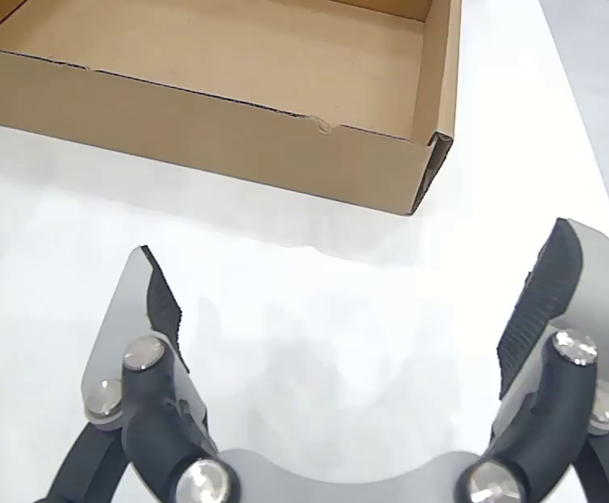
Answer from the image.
Please give distance of pixel (50, 99) from pixel (206, 172). Measure in inches. Number only.
3.3
Depth ordering question: pixel (607, 56) in front of pixel (281, 36) relative to the camera?
No
How much farther than pixel (143, 350) is pixel (50, 99) from the camera, in inches? Number only.
4.7
How far back from the lens is pixel (191, 321), in inches? Number only.
7.6
How far does pixel (234, 173) lie from the point of view of this shot, in inches? Number only.
8.9
